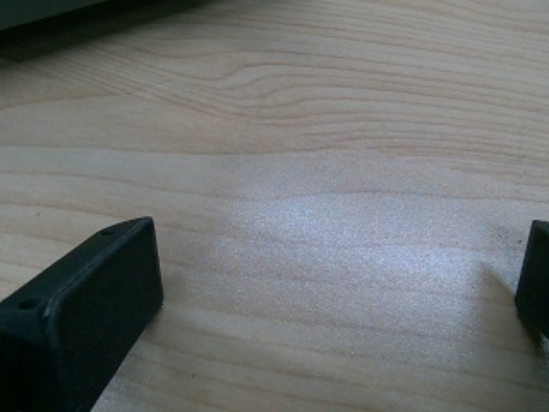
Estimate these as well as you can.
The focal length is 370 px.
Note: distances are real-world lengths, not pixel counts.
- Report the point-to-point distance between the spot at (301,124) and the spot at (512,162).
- about 6.8 cm
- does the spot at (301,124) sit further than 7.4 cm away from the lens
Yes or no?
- yes
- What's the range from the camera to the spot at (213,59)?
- about 13.8 cm
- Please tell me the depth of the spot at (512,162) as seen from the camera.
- about 11.0 cm
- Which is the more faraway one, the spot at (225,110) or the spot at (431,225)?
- the spot at (225,110)
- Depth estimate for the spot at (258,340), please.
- about 9.3 cm
